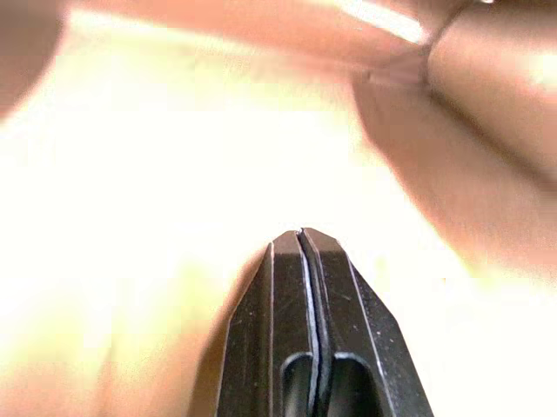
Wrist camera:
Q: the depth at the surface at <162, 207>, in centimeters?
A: Its depth is about 9.6 centimeters.
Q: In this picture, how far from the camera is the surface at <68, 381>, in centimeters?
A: 7.2 centimeters.
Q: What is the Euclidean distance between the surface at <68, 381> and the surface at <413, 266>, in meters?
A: Close to 0.094 meters.
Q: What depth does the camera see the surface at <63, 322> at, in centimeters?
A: The depth is 7.5 centimeters.
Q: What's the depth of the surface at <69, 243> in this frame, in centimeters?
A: Depth: 8.5 centimeters.
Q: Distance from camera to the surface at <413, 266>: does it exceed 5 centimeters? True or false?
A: true
